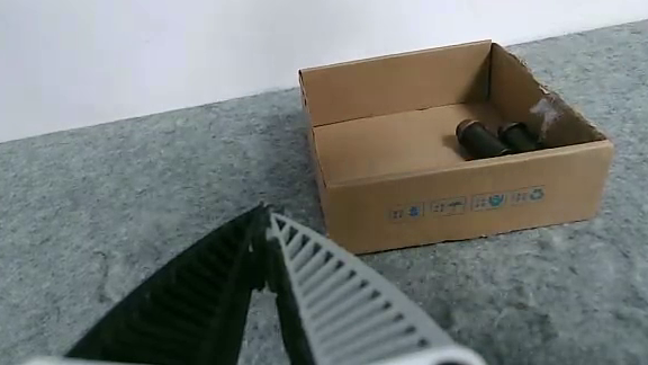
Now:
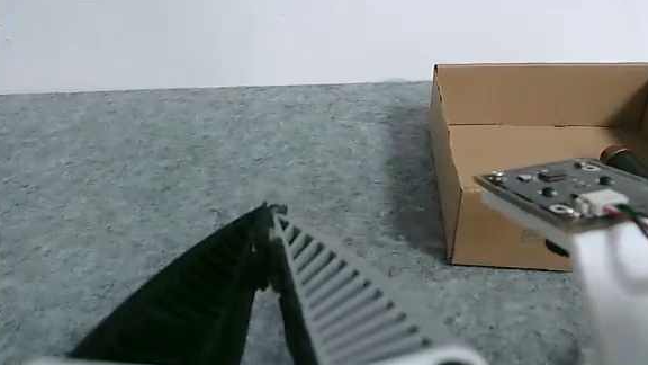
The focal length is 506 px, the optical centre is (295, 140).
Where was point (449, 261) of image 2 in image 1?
hidden
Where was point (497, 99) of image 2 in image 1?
[362, 94]
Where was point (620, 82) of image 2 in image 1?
[466, 61]
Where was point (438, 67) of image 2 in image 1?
[302, 72]
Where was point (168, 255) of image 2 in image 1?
[51, 310]
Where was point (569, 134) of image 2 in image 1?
[430, 115]
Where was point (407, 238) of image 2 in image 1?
hidden
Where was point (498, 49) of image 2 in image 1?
[361, 46]
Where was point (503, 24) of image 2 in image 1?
[360, 22]
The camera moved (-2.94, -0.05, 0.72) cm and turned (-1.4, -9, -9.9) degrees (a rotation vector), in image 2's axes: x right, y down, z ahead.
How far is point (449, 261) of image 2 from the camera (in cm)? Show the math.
Match in image 1: hidden, so can't triangulate
Estimated depth ~ 28.0 cm
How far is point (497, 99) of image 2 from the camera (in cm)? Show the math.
Match in image 1: (362, 94)
Lens distortion: small
Without the rotation = (362, 94) rotated by (1.4, 9, 9.9) degrees = (454, 99)
Disparity in x = 454 - 497 = -43 px
Pixels from centre = 454 - 295 = 159 px
Depth = (focal length * move right - pixels from centre * move ahead) / disparity = (506 * (-2.94) - 159 * 0.72) / (-43) = (-1487.64 - 114.48) / (-43) = -1602.12 / (-43) = 37.3 cm
